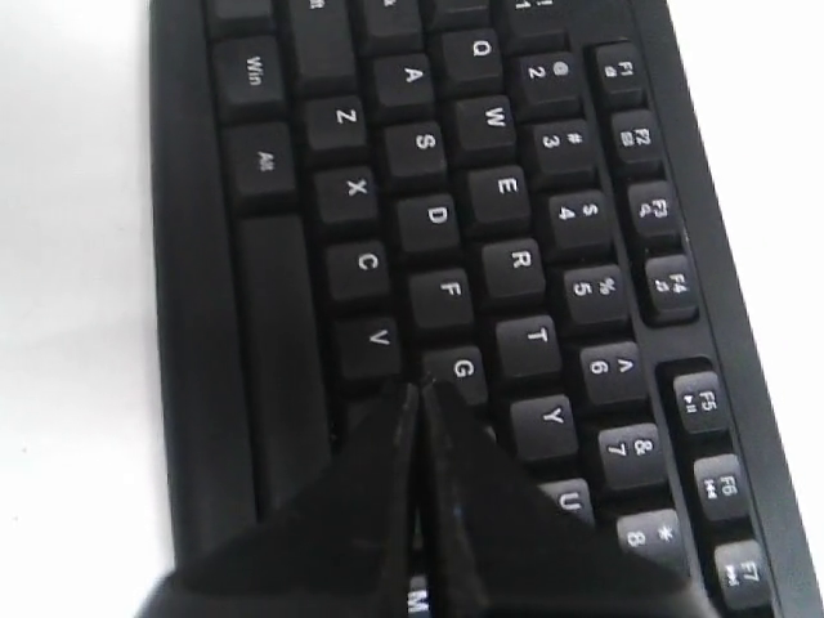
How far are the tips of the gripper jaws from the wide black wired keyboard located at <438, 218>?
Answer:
About 6.2 cm.
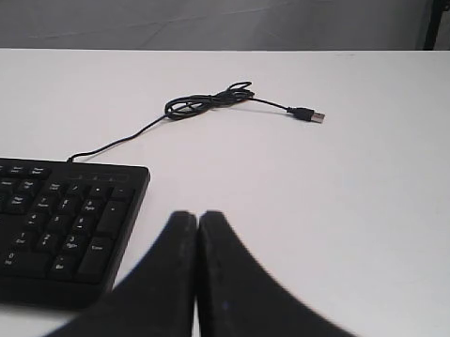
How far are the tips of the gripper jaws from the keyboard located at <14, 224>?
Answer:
About 27.5 cm.
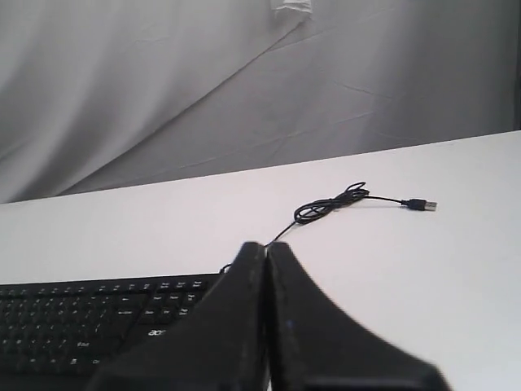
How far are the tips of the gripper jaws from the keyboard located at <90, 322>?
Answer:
About 36.1 cm.
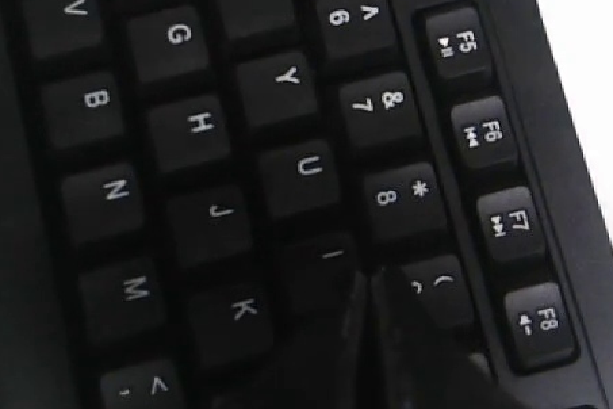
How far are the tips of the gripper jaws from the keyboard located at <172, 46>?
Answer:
About 7.1 cm.
